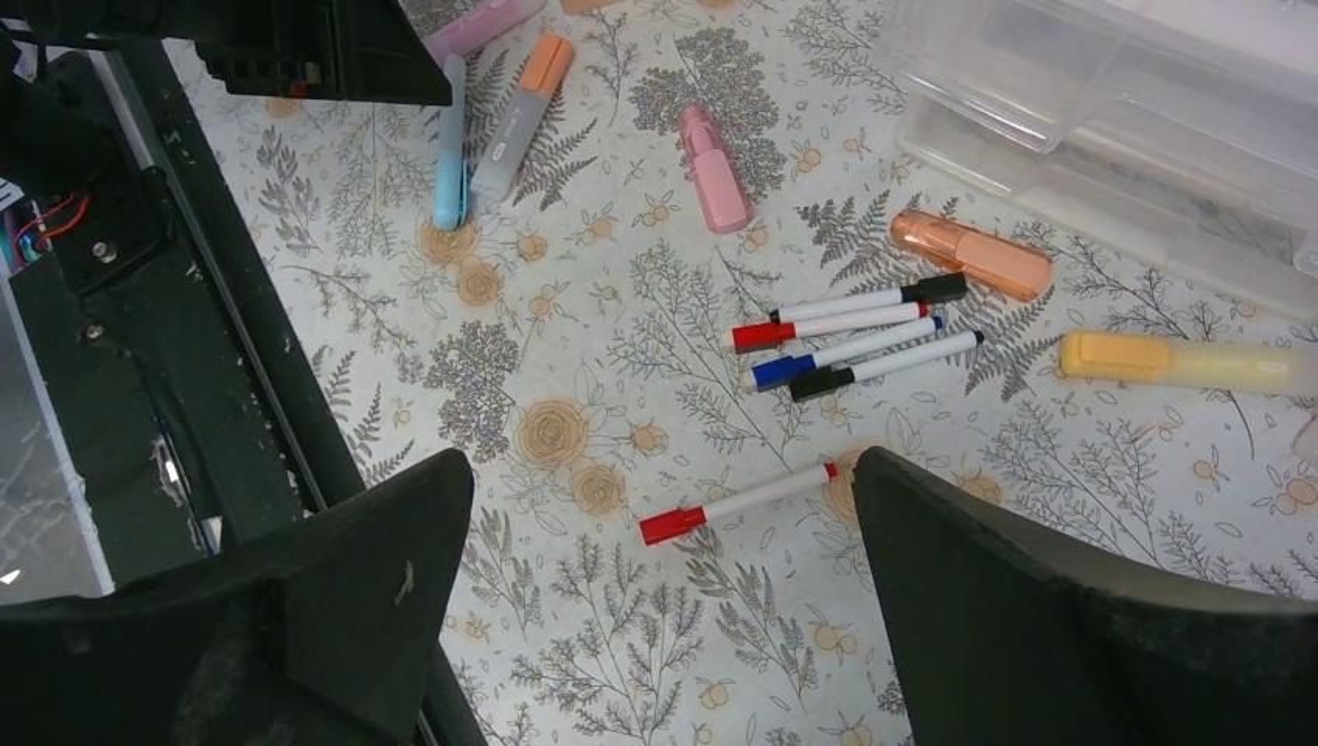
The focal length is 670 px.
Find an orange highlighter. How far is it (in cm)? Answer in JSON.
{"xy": [1004, 264], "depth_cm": 35.4}
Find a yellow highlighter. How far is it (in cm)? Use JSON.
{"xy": [1247, 369], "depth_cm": 32.4}
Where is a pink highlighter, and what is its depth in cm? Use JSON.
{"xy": [725, 205], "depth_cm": 38.5}
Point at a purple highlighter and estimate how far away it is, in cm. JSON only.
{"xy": [451, 45], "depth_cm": 44.1}
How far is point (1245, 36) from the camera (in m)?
0.24
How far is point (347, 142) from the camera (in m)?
0.45
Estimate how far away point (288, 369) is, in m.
0.42
